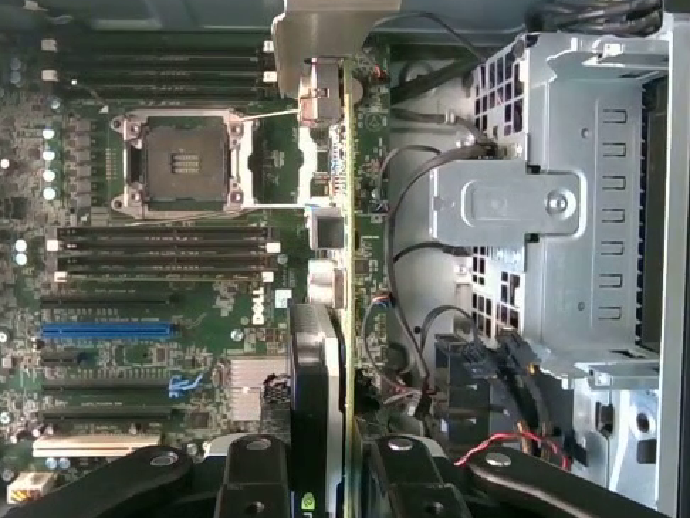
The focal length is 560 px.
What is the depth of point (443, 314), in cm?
41.0
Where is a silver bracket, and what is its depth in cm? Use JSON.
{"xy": [489, 203], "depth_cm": 31.8}
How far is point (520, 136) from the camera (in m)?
0.33
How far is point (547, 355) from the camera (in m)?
0.31
